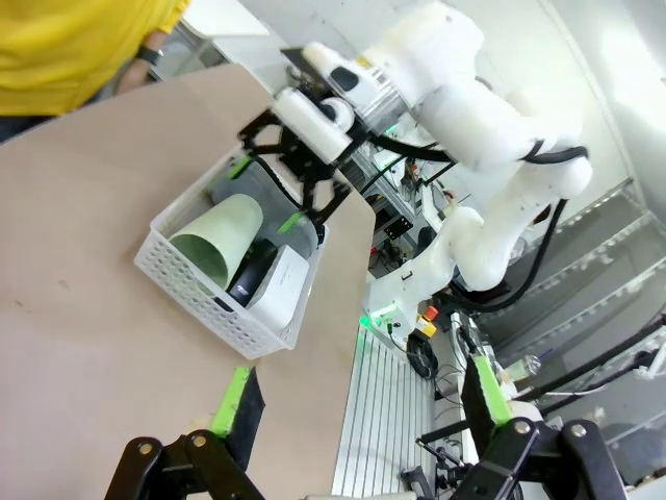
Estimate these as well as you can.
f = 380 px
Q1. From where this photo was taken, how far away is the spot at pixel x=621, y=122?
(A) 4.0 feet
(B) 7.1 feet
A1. (B) 7.1 feet

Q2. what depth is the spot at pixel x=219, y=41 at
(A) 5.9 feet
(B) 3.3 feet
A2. (B) 3.3 feet

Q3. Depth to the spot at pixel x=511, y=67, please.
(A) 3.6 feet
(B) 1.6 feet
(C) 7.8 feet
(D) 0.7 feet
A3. (C) 7.8 feet

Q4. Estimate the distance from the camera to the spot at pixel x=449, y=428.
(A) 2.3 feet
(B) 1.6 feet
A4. (A) 2.3 feet

